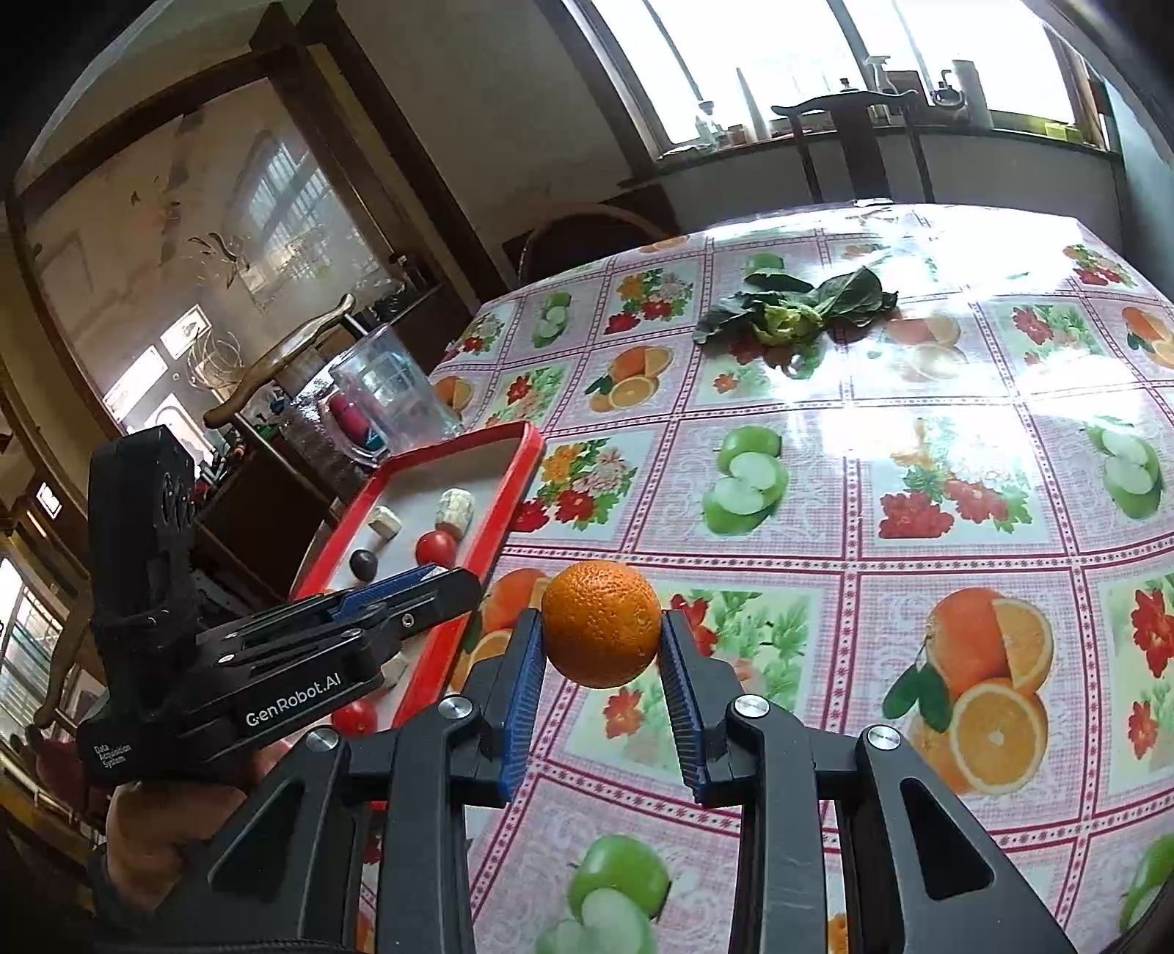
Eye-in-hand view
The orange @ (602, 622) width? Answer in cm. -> 3.0 cm
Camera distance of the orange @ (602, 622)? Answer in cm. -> 10.9 cm
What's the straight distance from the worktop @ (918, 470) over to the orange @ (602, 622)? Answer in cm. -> 20.0 cm
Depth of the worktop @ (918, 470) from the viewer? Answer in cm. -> 20.0 cm
